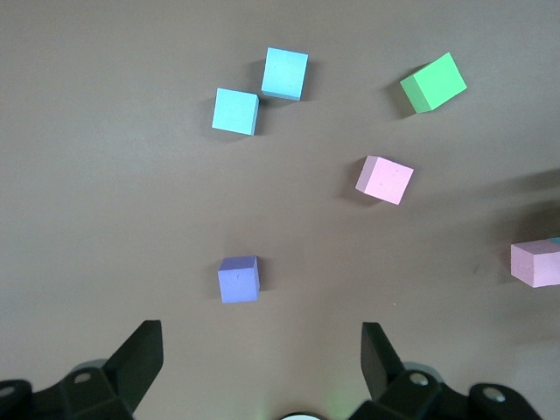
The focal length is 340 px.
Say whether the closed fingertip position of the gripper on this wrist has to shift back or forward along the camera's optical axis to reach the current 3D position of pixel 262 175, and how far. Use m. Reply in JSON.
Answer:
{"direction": "forward", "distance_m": 0.425}

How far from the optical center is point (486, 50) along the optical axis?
0.547m

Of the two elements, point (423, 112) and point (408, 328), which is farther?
point (408, 328)

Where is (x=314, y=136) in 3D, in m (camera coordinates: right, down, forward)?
(0.054, -0.132, 0.575)

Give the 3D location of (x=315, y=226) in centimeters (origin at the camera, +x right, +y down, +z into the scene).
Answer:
(5.8, 2.2, 60.8)

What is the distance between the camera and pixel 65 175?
1.933ft

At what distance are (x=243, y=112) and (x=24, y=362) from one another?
0.653 m

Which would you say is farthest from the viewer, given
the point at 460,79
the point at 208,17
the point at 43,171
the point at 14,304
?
the point at 14,304

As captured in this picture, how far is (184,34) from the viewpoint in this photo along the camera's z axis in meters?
0.542

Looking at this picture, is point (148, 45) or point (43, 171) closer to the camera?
point (148, 45)

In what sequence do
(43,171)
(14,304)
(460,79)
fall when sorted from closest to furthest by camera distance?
(460,79), (43,171), (14,304)

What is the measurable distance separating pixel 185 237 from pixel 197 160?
0.462ft

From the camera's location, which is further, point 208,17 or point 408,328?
point 408,328

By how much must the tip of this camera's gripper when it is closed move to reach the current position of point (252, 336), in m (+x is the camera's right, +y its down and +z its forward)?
(-0.048, 0.175, 0.489)

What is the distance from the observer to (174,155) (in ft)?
1.911

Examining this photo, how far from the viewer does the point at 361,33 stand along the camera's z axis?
0.542 metres

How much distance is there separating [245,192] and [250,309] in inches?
8.75

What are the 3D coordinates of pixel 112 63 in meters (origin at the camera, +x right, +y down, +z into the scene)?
(-0.279, -0.247, 0.551)

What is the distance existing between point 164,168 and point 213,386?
440 millimetres

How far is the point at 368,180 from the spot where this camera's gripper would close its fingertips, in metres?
0.409

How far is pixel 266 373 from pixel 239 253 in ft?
0.834

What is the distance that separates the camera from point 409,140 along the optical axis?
1.890 ft

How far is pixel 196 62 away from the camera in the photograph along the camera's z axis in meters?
0.551

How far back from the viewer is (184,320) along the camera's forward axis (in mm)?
647

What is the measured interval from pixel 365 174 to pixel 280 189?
5.76 inches

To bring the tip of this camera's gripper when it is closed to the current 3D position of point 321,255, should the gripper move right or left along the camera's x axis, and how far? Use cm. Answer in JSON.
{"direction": "right", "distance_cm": 8.1}

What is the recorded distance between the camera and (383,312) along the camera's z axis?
25.31 inches
